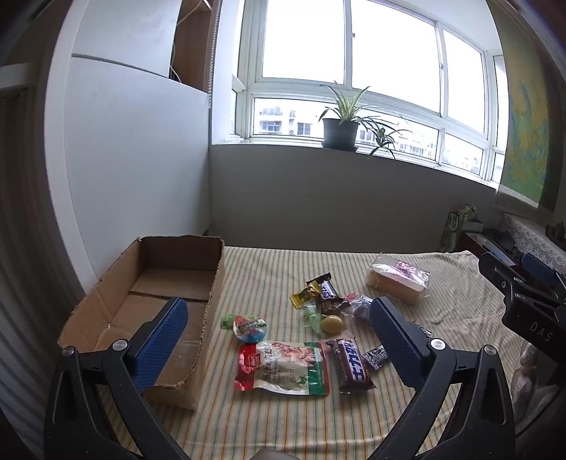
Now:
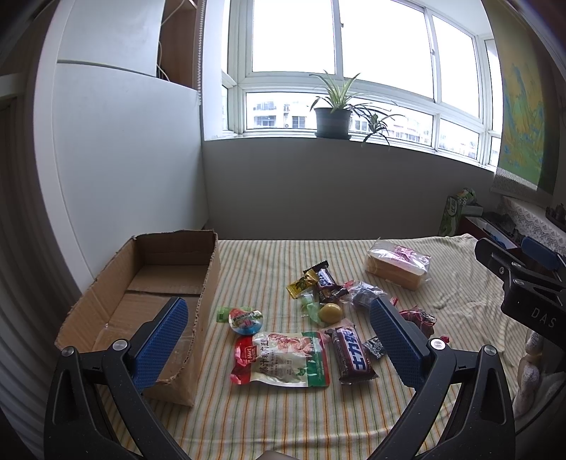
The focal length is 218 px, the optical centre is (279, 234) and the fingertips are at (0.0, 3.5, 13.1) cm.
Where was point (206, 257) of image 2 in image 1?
[211, 263]
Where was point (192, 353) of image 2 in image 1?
[199, 360]
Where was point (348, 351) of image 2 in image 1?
[348, 362]
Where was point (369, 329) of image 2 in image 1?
[368, 341]
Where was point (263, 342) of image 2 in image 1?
[266, 350]
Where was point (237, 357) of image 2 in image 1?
[241, 364]
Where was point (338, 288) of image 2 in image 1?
[339, 300]
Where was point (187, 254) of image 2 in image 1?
[192, 259]
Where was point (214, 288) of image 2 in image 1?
[219, 295]
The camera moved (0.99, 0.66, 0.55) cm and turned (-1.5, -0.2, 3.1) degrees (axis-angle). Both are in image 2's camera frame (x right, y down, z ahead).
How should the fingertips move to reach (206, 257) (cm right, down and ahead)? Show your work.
Same point in image 1: (211, 263)
Lens distortion: small
Without the rotation = (211, 263) rotated by (1.5, 0.2, -3.1) degrees = (214, 261)
Disparity in x = 214 - 206 = 8 px, too small to triangulate
Estimated depth ~ 31.8 cm
Right of the camera ~ -11.2 cm
Down from the camera ~ 3.5 cm
From the fingertips = (right, down, depth) - fingertips = (-11.2, 3.5, 31.8) - (0.0, 3.5, 13.1) = (-11.2, 0.0, 18.7) cm
If I closed now, would that point be between the fingertips? no
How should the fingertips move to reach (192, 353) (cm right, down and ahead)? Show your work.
Same point in image 1: (199, 360)
Lens distortion: too large to triangulate
Estimated depth ~ 14.2 cm
Right of the camera ~ -6.8 cm
Down from the camera ~ 9.3 cm
From the fingertips = (right, down, depth) - fingertips = (-6.8, 9.3, 14.2) - (0.0, 3.5, 13.1) = (-6.8, 5.8, 1.1) cm
If I closed now, would that point be between the fingertips? no
